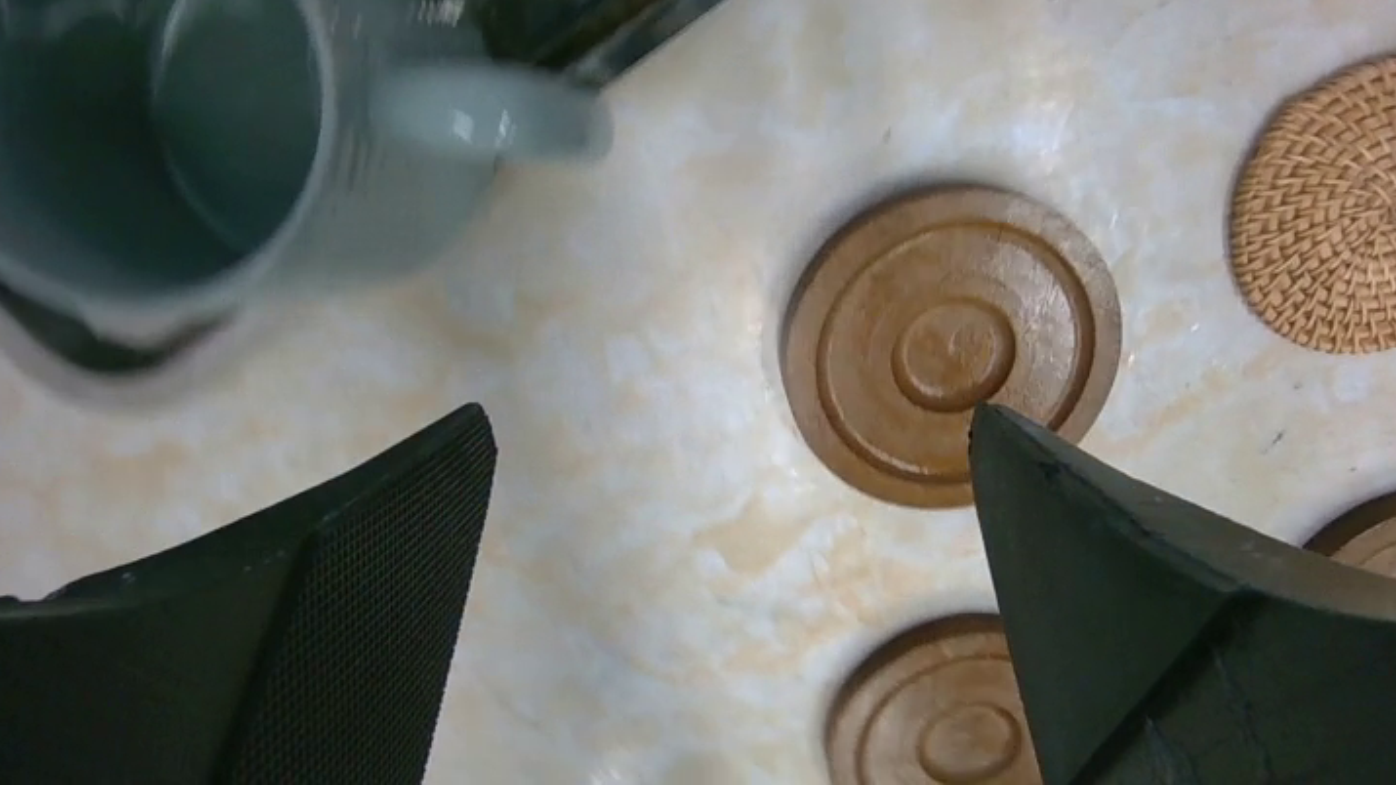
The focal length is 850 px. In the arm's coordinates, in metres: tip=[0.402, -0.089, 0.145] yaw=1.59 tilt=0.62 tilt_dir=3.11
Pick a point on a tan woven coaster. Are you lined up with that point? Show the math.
Tan woven coaster: pixel (1391, 180)
Going straight down, the gripper lands at: (714, 282)
Error right in the picture ≈ 0.215 m
Error up in the picture ≈ 0.034 m
Picture right, in the arm's axes = (cos(yaw), sin(yaw)) = (cos(1.59), sin(1.59)) = (-0.019, 1.000)
Picture up, in the arm's axes = (-sin(yaw), cos(yaw)) = (-1.000, -0.019)
Move = error right * picture right + error up * picture up = 0.215 * (-0.019, 1.000) + 0.034 * (-1.000, -0.019) = (-0.038, 0.214) m
Target = tip + move = (0.402, -0.089) + (-0.038, 0.214) = (0.364, 0.125) m
Length of the move = sqrt((-0.038)^2 + 0.214^2) = 0.217 m
Lined up (within 0.02 m)? 0.217 >= 0.02, so no
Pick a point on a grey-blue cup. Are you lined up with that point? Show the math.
Grey-blue cup: pixel (207, 116)
Going straight down, the gripper lands at: (714, 282)
Error right in the picture ≈ -0.146 m
Error up in the picture ≈ 0.051 m
Picture right, in the arm's axes = (cos(yaw), sin(yaw)) = (cos(1.59), sin(1.59)) = (-0.019, 1.000)
Picture up, in the arm's axes = (-sin(yaw), cos(yaw)) = (-1.000, -0.019)
Move = error right * picture right + error up * picture up = -0.146 * (-0.019, 1.000) + 0.051 * (-1.000, -0.019) = (-0.048, -0.147) m
Target = tip + move = (0.402, -0.089) + (-0.048, -0.147) = (0.354, -0.236) m
Length of the move = sqrt((-0.048)^2 + (-0.147)^2) = 0.155 m
Lined up (within 0.02 m)? 0.155 >= 0.02, so no
